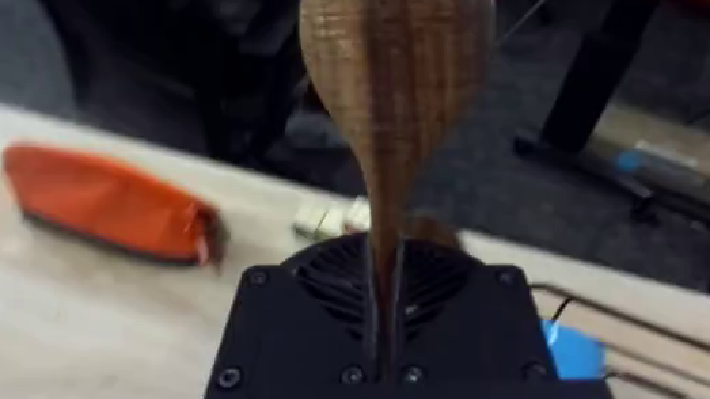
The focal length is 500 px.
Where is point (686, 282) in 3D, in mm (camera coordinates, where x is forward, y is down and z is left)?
(1496, 260, -1029)

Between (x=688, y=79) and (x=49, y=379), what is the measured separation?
2424 mm

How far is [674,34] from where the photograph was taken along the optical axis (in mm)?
2237

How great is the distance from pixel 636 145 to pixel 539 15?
93.8 centimetres

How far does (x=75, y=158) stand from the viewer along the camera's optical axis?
19.27 inches

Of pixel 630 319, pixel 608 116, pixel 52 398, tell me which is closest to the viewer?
pixel 52 398

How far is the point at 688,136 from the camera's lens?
5.570 feet

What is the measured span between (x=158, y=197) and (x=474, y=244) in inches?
13.13

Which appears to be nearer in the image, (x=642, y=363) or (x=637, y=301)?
(x=642, y=363)

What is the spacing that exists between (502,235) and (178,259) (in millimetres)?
1246

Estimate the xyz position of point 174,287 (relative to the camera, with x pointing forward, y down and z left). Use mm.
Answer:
(518, 90, 185)

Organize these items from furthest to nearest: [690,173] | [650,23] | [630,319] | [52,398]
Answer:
[650,23], [690,173], [630,319], [52,398]

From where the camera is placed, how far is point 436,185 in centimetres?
170.6

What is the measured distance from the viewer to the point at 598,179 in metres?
1.718

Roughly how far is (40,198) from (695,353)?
0.682 m

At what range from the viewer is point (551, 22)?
2.267 meters

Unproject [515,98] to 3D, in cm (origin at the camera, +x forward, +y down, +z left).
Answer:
(196.5, -40.7, -64.3)

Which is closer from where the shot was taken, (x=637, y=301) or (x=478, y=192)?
(x=637, y=301)

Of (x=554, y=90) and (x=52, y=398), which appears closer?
(x=52, y=398)

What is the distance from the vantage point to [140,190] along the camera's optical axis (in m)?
0.485

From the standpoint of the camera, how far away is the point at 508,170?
1750 millimetres

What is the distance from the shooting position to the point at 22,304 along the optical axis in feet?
1.655

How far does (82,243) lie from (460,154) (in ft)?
4.699
